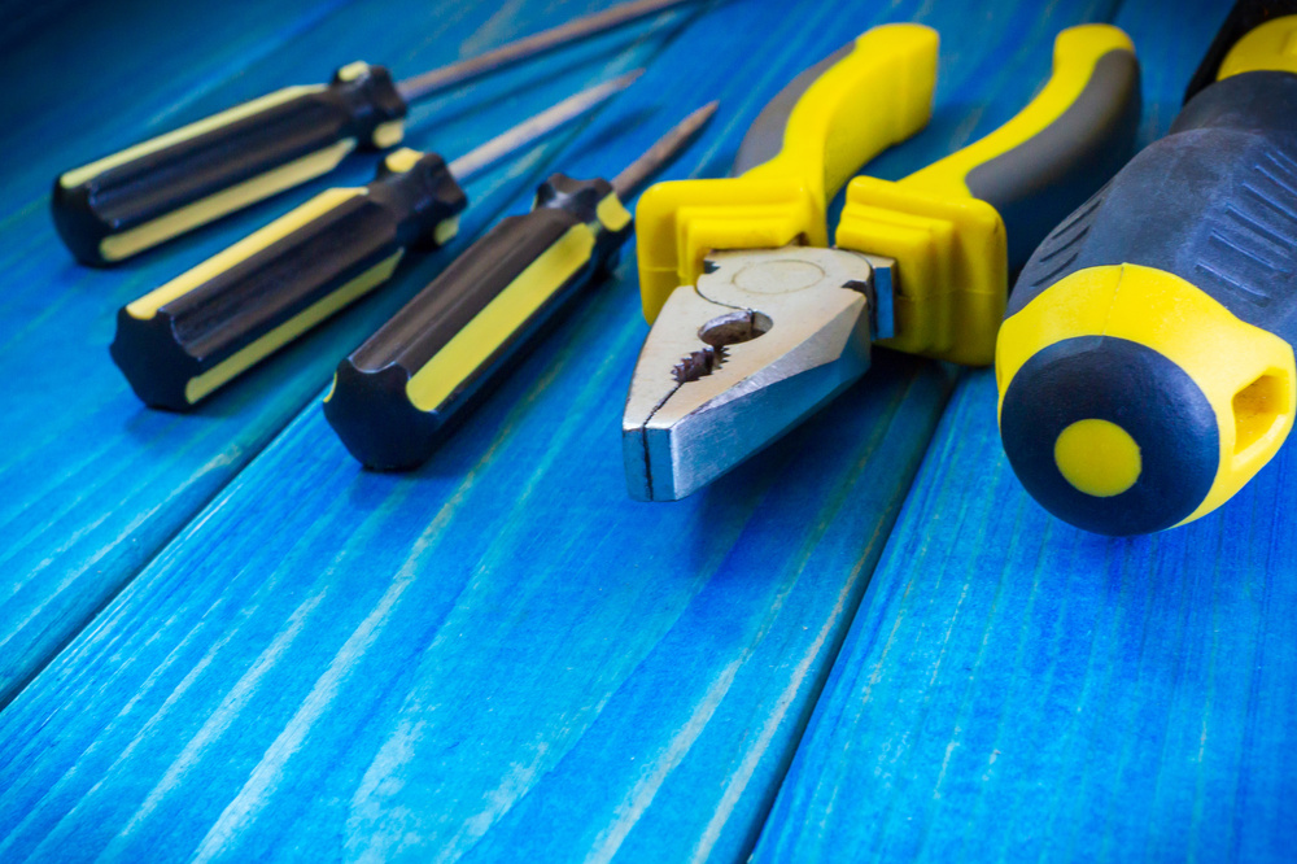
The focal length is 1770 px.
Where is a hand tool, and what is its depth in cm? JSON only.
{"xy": [305, 266], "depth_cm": 29.2}
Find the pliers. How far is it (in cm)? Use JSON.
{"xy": [883, 258], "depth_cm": 25.4}
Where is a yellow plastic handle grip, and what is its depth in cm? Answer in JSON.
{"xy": [998, 199], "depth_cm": 26.2}
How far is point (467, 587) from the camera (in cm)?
24.2
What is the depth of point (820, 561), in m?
0.239
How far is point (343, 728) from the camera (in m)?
0.225
